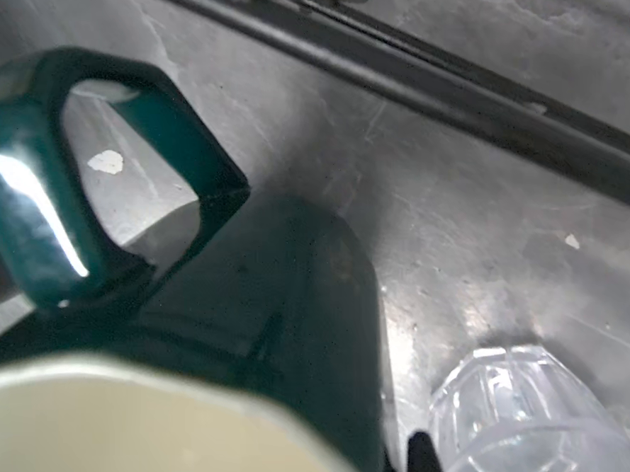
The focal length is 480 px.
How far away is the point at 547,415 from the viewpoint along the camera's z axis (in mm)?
180

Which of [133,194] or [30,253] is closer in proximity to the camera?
[30,253]

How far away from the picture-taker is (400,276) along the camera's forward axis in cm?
18.1

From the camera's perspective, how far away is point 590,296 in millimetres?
169

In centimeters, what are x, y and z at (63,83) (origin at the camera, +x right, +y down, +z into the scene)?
(-3.6, -2.1, 7.4)

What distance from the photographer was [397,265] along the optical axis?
7.09 inches

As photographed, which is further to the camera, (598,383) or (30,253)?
(598,383)

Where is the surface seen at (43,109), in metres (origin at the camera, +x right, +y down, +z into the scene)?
(-0.036, -0.017, 0.069)

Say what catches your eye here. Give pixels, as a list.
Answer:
- mug (262, 283)

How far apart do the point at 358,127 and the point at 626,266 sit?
0.360 feet

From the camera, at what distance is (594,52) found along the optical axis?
14.5 cm

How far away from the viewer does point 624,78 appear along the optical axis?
0.146 metres

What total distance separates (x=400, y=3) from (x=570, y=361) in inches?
5.54

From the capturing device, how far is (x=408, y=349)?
0.620ft

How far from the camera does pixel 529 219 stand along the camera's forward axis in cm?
16.6

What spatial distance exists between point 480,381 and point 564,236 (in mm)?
61

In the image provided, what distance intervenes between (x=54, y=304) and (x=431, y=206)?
12.7cm

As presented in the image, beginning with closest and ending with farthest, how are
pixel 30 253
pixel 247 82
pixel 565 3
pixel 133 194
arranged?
1. pixel 30 253
2. pixel 565 3
3. pixel 247 82
4. pixel 133 194
